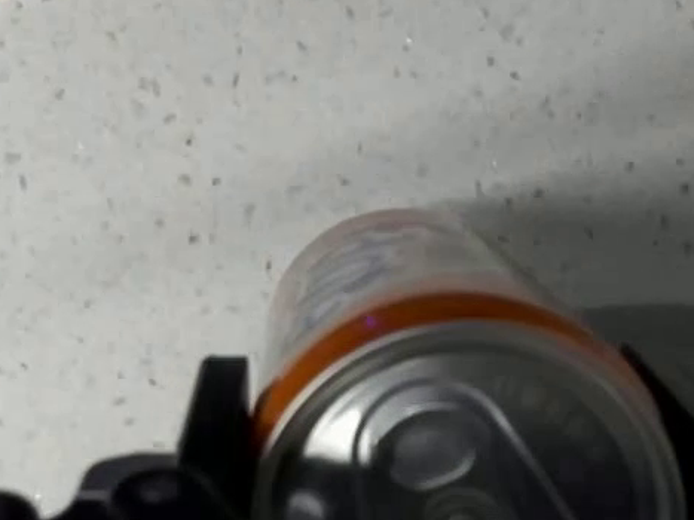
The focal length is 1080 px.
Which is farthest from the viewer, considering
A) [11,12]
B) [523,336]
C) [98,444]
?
[98,444]

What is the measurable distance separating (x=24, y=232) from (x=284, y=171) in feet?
0.23

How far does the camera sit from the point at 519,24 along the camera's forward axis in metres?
0.26

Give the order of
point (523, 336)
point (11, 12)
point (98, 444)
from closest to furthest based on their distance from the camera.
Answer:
point (523, 336) → point (11, 12) → point (98, 444)

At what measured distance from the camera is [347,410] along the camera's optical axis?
0.457ft

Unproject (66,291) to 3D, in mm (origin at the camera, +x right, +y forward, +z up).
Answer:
(-75, 283, -9)

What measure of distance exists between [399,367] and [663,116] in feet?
0.51

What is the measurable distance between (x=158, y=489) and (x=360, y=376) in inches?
1.26

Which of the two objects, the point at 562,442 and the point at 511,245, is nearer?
the point at 562,442

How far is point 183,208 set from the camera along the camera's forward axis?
0.28 m

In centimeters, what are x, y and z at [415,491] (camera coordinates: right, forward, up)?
(0.9, 14.1, -3.0)

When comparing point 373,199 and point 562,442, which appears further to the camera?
point 373,199

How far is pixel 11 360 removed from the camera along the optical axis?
288 millimetres

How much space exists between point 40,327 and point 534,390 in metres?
0.18

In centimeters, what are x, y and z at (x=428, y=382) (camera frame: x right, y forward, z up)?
(1.0, 13.9, -1.6)

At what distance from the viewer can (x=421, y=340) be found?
138 millimetres

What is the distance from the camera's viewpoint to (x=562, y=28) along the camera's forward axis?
0.869 feet

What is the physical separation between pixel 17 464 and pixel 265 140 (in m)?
0.12

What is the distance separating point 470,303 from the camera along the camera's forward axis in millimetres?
141

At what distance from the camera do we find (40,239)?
279mm

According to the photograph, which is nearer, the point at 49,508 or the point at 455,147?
the point at 455,147

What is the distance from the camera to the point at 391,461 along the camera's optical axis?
0.460 feet

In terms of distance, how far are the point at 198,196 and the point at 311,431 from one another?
0.477 ft
